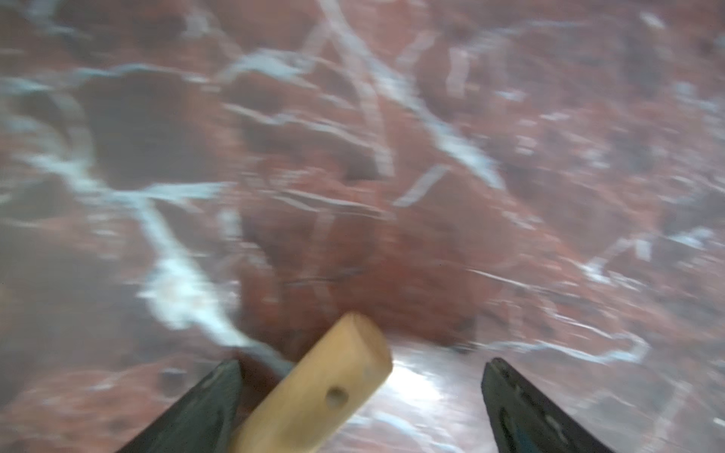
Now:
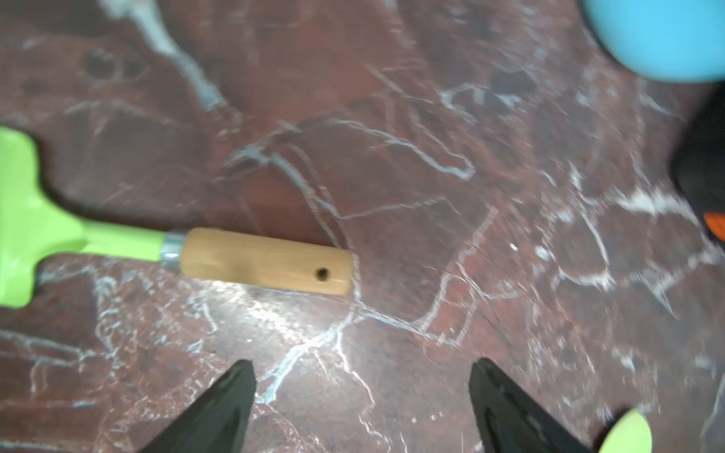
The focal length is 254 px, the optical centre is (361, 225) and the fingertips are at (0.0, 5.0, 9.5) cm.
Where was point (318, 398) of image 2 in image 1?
out of view
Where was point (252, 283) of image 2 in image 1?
out of view
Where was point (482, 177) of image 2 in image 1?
[661, 351]
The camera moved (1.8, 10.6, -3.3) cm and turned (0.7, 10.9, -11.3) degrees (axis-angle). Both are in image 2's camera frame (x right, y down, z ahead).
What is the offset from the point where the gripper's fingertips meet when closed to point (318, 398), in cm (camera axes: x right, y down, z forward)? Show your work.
Same point in image 1: out of view, so can't triangulate
Estimated depth ~ 16.4 cm
Right of the camera ~ -2.8 cm
Down from the camera ~ 10.5 cm
Offset = (right, down, depth) - fingertips = (-2.8, 10.5, 16.4) - (0.0, 5.0, 9.5) = (-2.8, 5.5, 6.9) cm
Between the fingers? no
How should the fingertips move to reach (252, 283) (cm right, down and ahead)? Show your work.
Same point in image 1: out of view, so can't triangulate
Estimated depth ~ 12.4 cm
Right of the camera = (x - centre x) * depth / focal length = (252 - 361) * 12.4 / 254 = -5.3 cm
Down from the camera = (y - centre y) * depth / focal length = (283 - 225) * 12.4 / 254 = 2.8 cm
Offset = (right, down, depth) - fingertips = (-5.3, 2.8, 12.4) - (0.0, 5.0, 9.5) = (-5.3, -2.2, 2.9) cm
Between the fingers? no
